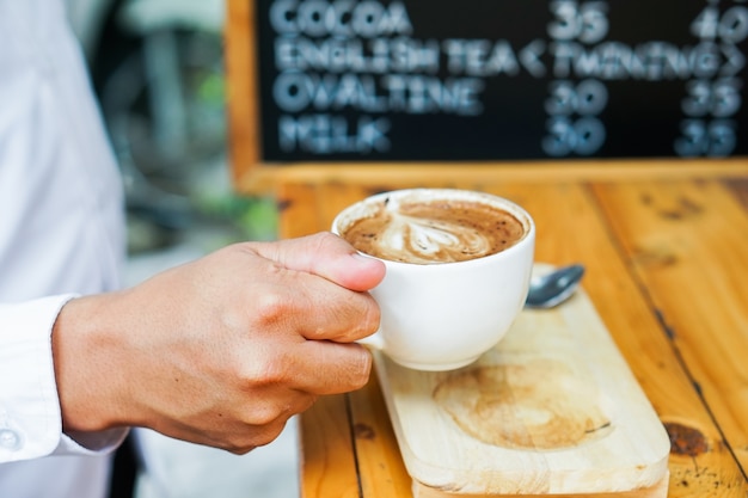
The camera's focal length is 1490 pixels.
Side to side, the width of the white coffee cup near <447, 291> is about nine centimetres.
The camera sees the metal spoon near <553, 287> at a depth of seventy-nine centimetres.
The distance of the cup rim near <439, 195> from the white coffee cup near <447, 291> is about ten centimetres.
The photo places the cup rim near <439, 195> at a depth of seventy-four centimetres.
